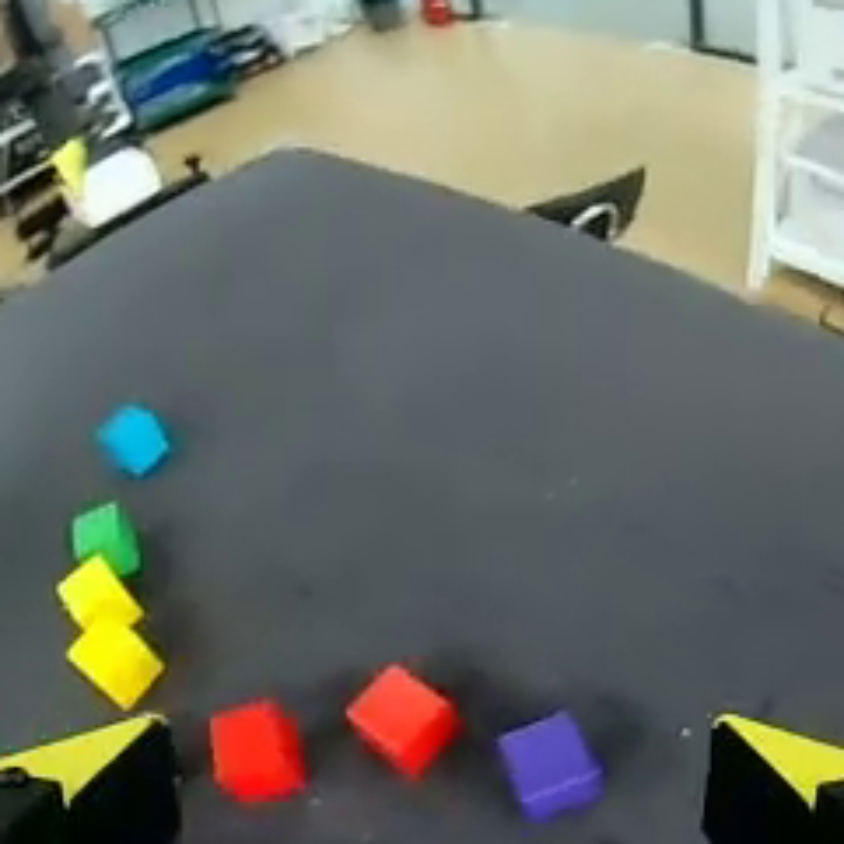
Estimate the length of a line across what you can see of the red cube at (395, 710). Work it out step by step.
Real size ≈ 3.9 cm
Opposite edges: (367, 686), (438, 748)
Size in the image = √((438 - 367)² + (748 - 686)²) = 94 px
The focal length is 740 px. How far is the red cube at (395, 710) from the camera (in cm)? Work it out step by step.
Distance from the camera = focal length × real size / size in the image = 740 × 3.9 / 94 = 30.7 cm
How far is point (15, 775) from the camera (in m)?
0.08
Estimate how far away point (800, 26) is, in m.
1.15
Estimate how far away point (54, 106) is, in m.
0.40
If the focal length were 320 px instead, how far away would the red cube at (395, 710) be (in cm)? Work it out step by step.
Distance from the camera = focal length × real size / size in the image = 320 × 3.9 / 94 = 13.3 cm
